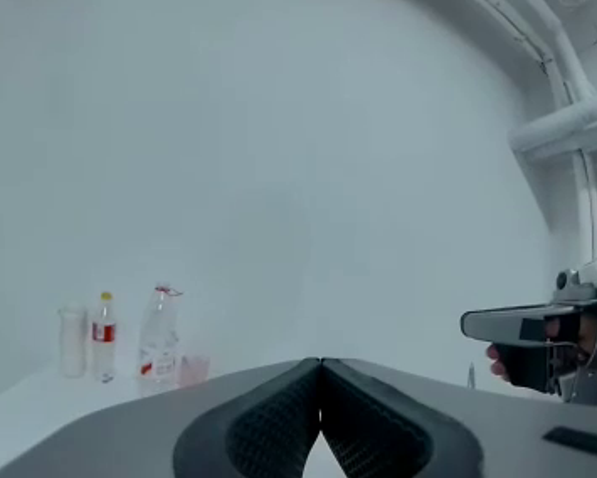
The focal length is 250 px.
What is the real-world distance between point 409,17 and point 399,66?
0.478 metres

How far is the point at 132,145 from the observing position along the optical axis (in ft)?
2.177

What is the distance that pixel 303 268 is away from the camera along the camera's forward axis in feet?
2.579

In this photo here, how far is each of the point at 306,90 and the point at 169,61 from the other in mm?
493

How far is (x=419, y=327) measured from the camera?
2.972ft

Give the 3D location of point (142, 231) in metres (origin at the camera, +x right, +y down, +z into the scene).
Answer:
(-0.439, -0.020, 0.659)

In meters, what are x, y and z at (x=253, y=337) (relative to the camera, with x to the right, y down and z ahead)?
(-0.137, 0.292, 0.724)

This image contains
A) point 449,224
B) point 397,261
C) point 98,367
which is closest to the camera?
point 98,367

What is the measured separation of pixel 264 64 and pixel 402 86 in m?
0.626

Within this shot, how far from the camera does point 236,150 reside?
2.474 ft

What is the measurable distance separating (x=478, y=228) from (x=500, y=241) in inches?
8.47

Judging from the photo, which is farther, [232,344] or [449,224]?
[449,224]

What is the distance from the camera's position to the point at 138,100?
2.215ft

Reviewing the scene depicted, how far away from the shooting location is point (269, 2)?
835 millimetres

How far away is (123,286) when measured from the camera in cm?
63.1

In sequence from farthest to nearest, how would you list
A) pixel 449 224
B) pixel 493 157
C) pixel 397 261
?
pixel 493 157
pixel 449 224
pixel 397 261

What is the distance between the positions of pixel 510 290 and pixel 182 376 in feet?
5.146

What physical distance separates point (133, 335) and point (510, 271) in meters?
1.700

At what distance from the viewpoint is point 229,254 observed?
28.53 inches

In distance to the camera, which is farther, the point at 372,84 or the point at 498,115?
the point at 498,115

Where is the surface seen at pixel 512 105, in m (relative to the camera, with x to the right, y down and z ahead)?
(1.508, -0.961, 1.324)

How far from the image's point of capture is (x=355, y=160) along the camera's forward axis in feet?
2.869

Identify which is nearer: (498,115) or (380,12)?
(380,12)
